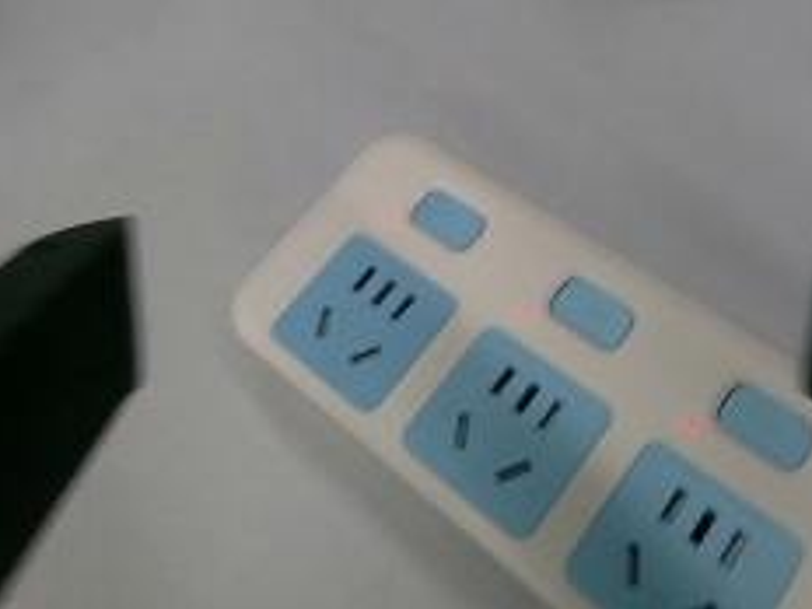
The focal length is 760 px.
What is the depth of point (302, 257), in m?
0.193
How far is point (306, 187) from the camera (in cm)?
23.7
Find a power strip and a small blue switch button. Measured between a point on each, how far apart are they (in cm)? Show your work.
Power strip: pixel (589, 418), depth ≈ 16.0 cm
Small blue switch button: pixel (764, 425), depth ≈ 15.3 cm
Offset across the image ≈ 3.4 cm
Depth offset = 16.0 − 15.3 = 0.7 cm
Straight-line distance = √(offset across the image² + depth offset²) = √(3.4² + 0.7²) = 3.5 cm
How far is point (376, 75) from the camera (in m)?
0.254
